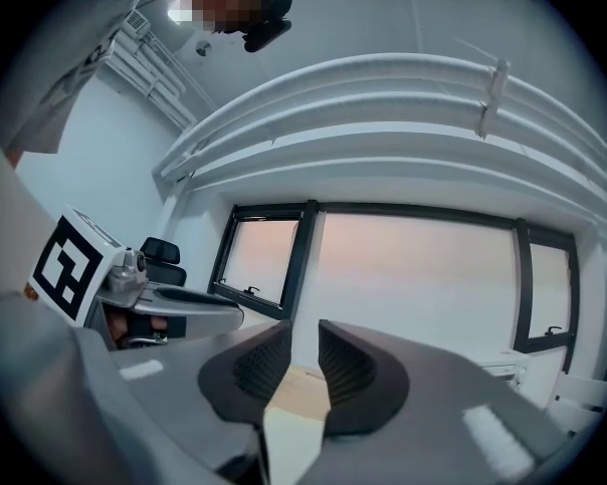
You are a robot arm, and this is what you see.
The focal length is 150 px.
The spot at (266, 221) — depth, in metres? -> Approximately 1.380 metres.
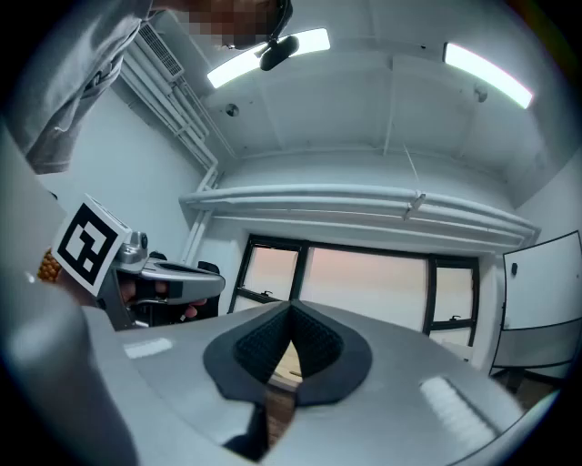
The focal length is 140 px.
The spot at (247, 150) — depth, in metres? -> Approximately 2.248 metres.
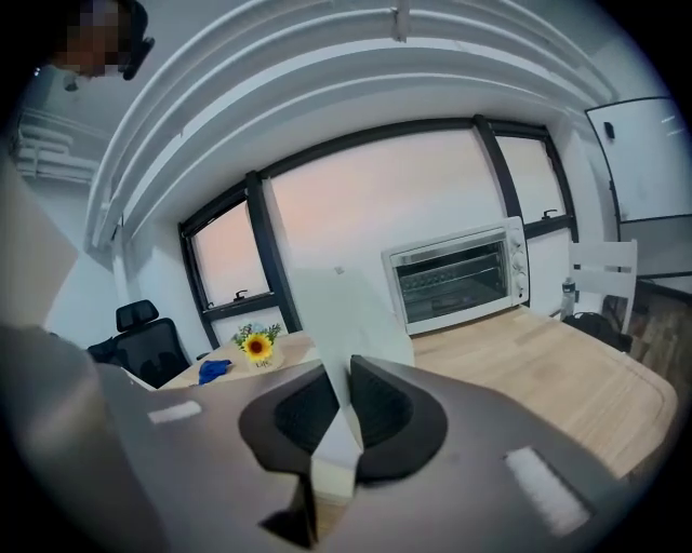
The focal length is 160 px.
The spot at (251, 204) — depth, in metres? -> Approximately 0.944 metres.
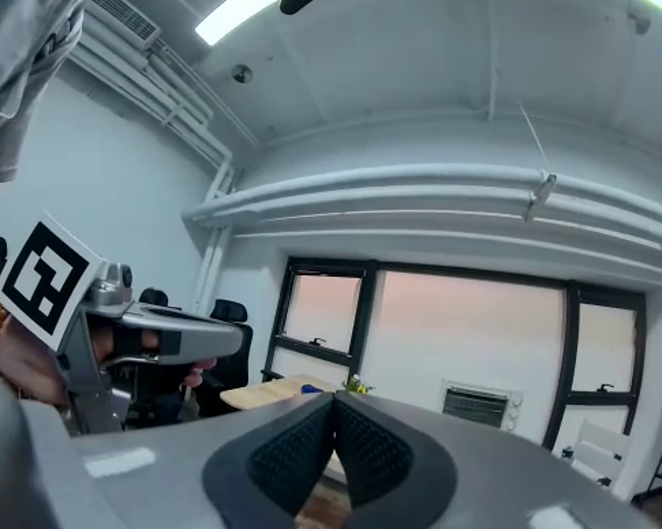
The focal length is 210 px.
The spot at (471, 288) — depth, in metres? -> Approximately 1.416 metres.
